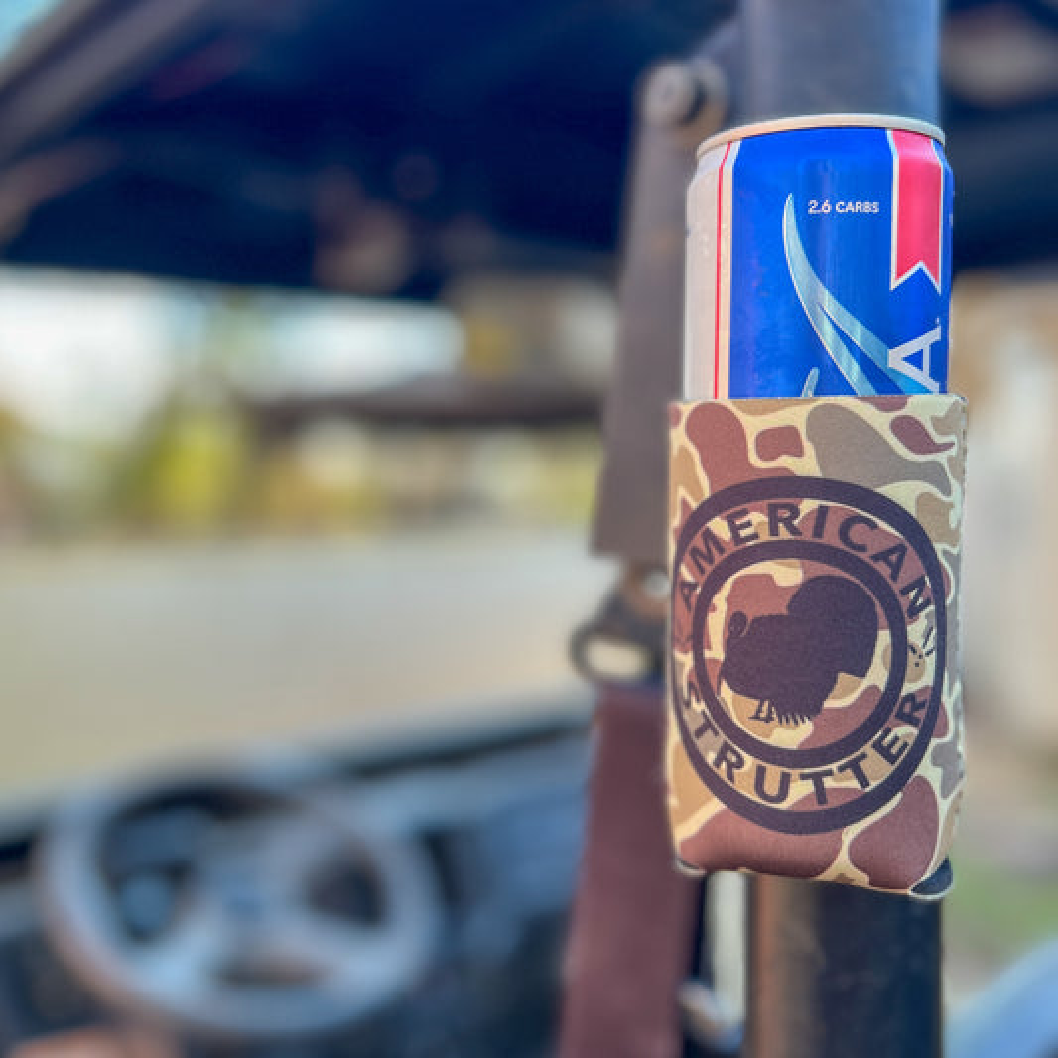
- Work out how far the spot at <840, 822> is from the camera's viewpoint. Answer in centimeters. A rough figure will do.
- 40cm
- What's the range from the camera to the camo koozie, in centimeters? A rough figure will do.
- 40cm
- Tell me the distance from the viewpoint to the can rim. Answer in centimeters. A rough figure will do.
- 40cm
